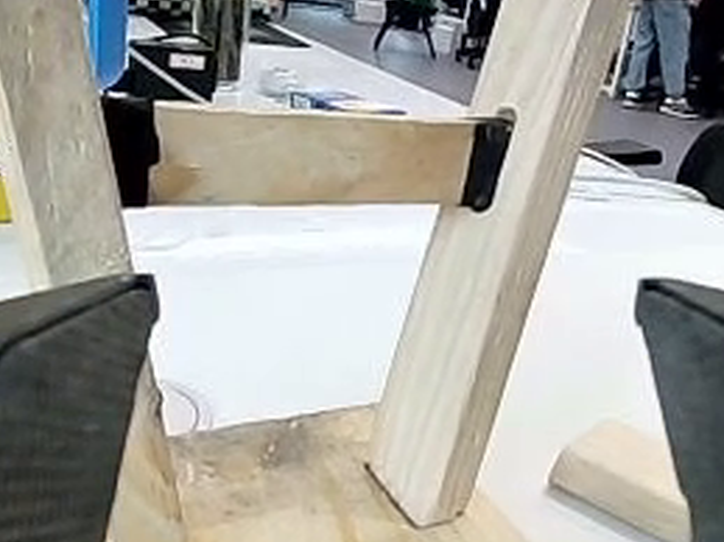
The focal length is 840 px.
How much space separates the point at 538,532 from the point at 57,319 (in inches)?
10.20

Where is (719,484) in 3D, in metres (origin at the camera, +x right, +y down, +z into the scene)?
(0.033, 0.020, 0.078)

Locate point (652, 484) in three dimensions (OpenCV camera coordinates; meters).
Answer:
(0.105, 0.077, 0.306)

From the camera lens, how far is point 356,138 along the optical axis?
8.83 inches

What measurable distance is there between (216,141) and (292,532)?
0.115 meters

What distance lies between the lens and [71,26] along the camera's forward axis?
17.0 cm

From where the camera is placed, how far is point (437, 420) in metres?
0.258

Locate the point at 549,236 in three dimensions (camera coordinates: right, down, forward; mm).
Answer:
(56, -10, 250)

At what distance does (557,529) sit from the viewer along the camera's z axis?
30.7 centimetres

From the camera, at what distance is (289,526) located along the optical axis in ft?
0.817

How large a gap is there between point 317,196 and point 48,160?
0.237 feet

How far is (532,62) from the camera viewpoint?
0.799 ft

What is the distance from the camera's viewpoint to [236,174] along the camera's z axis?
0.689 feet

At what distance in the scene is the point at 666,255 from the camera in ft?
2.044

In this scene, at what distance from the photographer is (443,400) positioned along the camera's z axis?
0.843ft
